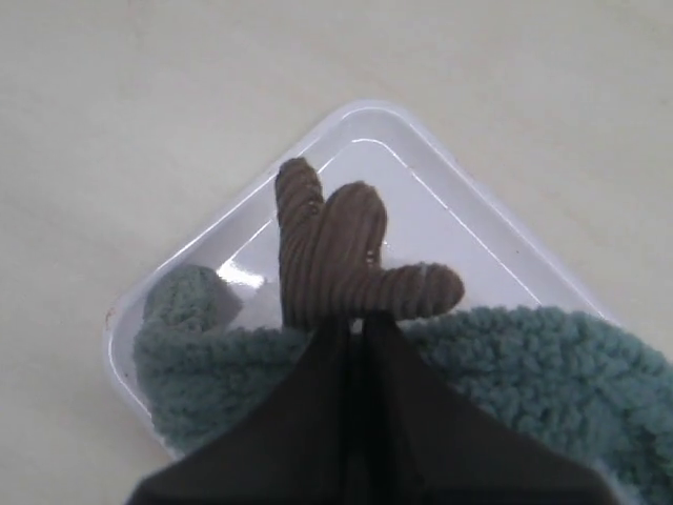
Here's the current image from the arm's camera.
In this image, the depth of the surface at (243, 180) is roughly 27 centimetres.
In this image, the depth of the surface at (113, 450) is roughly 25 centimetres.
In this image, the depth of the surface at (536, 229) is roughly 27 centimetres.
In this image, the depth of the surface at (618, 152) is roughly 28 centimetres.
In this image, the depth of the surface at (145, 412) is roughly 25 centimetres.
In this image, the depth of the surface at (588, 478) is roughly 5 centimetres.
